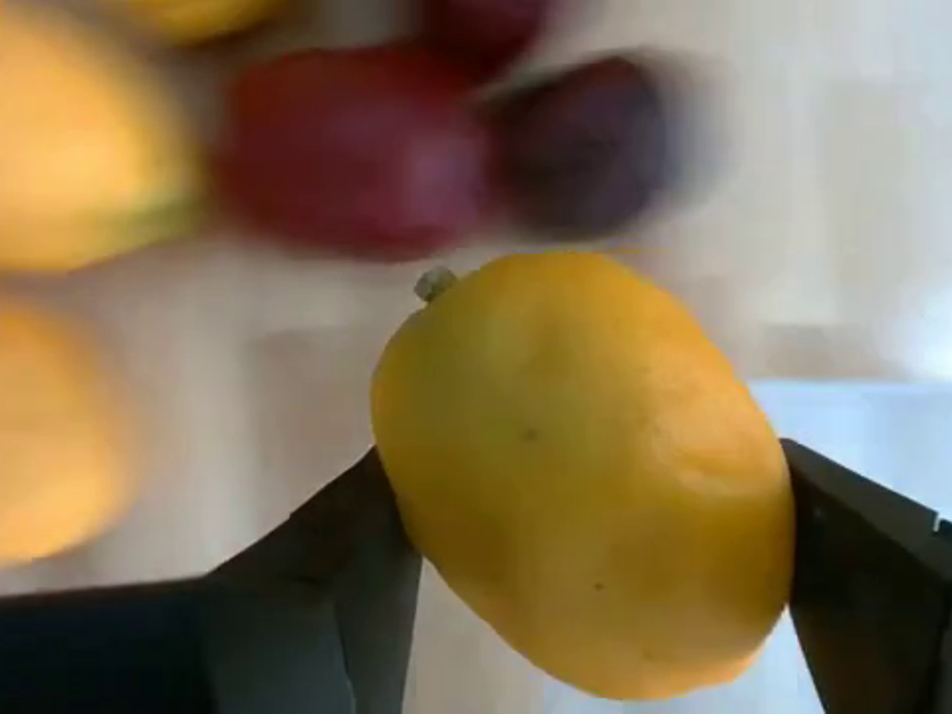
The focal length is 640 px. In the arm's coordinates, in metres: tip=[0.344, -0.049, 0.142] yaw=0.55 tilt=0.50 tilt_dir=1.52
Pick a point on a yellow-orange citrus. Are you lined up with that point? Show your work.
Yellow-orange citrus: pixel (584, 467)
Where the gripper would land: (616, 468)
Gap right in the picture ≈ -0.016 m
Gap up in the picture ≈ 0.004 m
Picture right, in the arm's axes = (cos(yaw), sin(yaw)) = (cos(0.55), sin(0.55)) = (0.853, 0.523)
Picture up, in the arm's axes = (-sin(yaw), cos(yaw)) = (-0.523, 0.853)
Move = gap right × picture right + gap up × picture up = -0.016 × (0.853, 0.523) + 0.004 × (-0.523, 0.853) = (-0.016, -0.005) m
Goal = tip + move = (0.344, -0.049) + (-0.016, -0.005) = (0.328, -0.054) m
Length of the move = √((-0.016)² + (-0.005)²) = 0.017 m
Lined up (within 0.02 m)? 0.017 < 0.02, so yes
